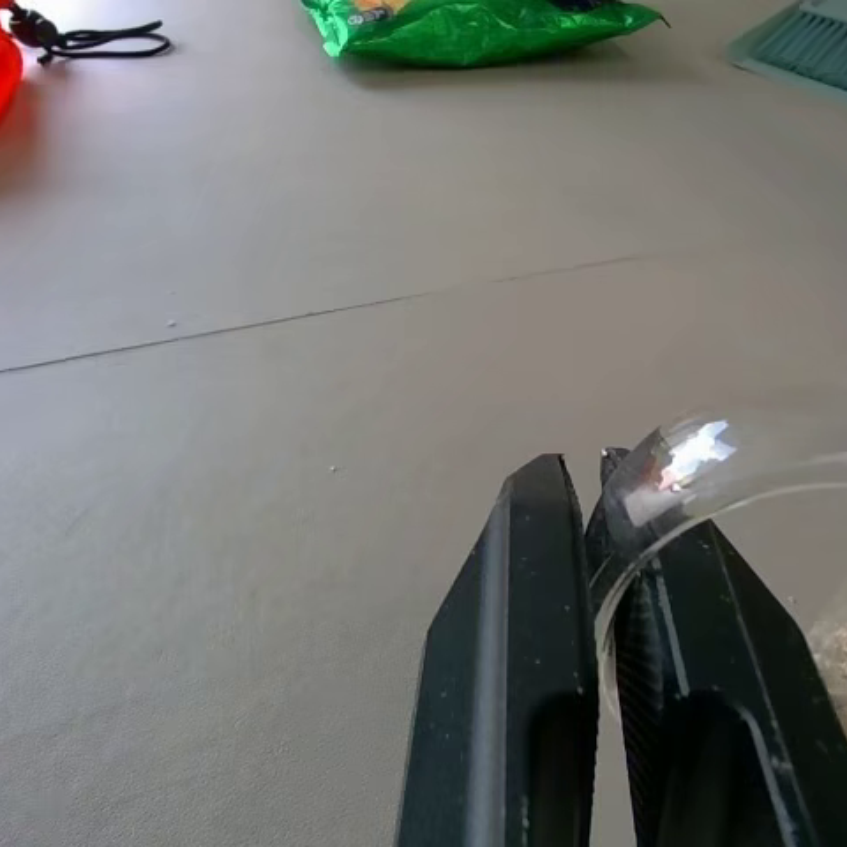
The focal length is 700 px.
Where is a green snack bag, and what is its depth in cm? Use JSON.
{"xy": [440, 34], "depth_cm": 36.3}
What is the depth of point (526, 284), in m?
0.233
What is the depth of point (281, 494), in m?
0.161
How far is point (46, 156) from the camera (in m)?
0.262
